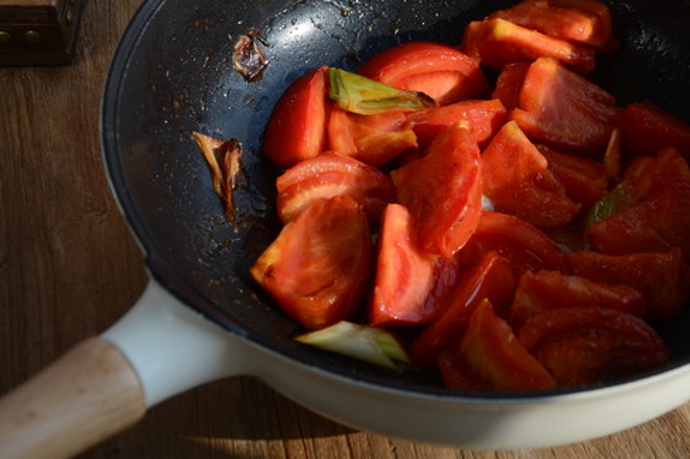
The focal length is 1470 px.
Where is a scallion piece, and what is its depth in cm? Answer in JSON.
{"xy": [358, 343], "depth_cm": 55.8}
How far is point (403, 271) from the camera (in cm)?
58.5
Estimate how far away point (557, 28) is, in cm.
67.7
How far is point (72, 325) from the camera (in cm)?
59.7
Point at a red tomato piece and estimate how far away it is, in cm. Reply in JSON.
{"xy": [591, 343], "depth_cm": 54.6}
